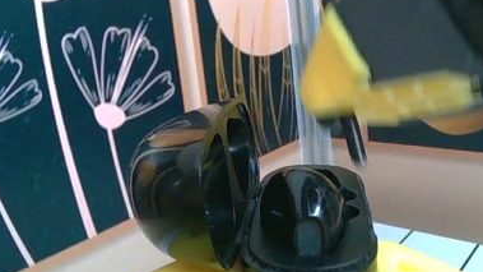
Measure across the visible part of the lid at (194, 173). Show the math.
Real span ≈ 2.5 cm
Edges: (194, 111), (194, 262)
Span in the image = 262 - 111 = 151 px
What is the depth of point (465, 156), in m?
0.779
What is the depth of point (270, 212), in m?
0.080
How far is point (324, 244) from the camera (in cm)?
7.3
